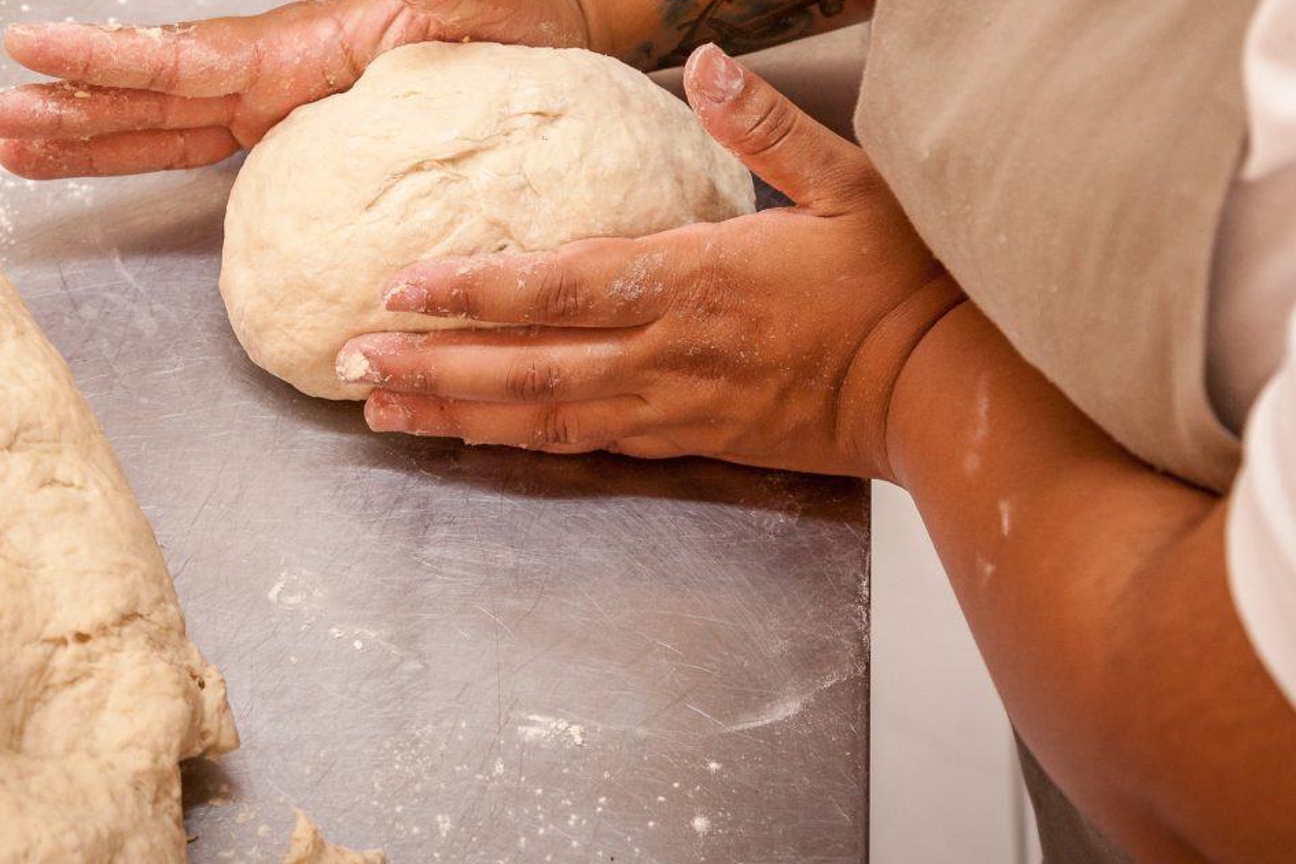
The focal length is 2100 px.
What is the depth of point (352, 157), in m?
0.61
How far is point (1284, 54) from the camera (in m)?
0.41
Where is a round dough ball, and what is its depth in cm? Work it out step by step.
Pixel: (449, 184)
Endpoints: (221, 265), (685, 109)
Size in pixels = √((685 - 221)² + (265 - 109)²) = 490 px
True size ≈ 14.3 cm
Depth = focal length · true size / size in pixels = 2100 · 14.3 / 490 = 61.3 cm
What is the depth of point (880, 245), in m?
0.57
